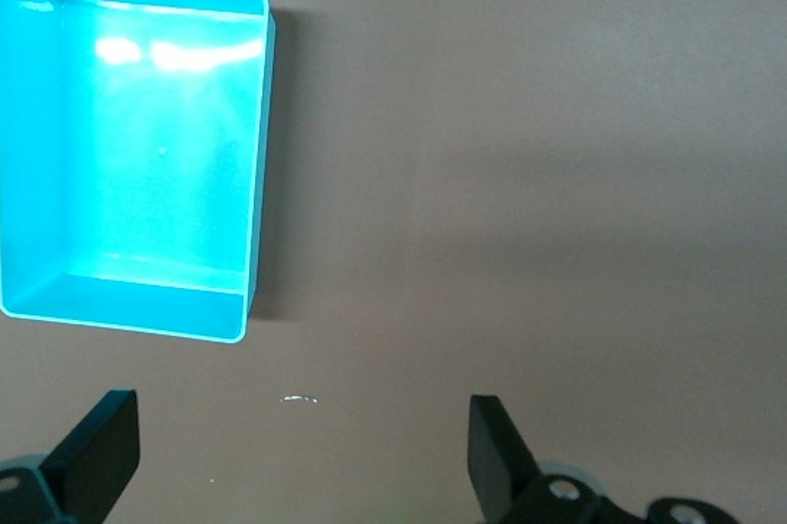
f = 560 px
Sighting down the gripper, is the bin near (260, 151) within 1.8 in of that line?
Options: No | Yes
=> No
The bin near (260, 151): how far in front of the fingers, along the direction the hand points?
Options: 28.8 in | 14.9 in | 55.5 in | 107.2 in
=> 14.9 in
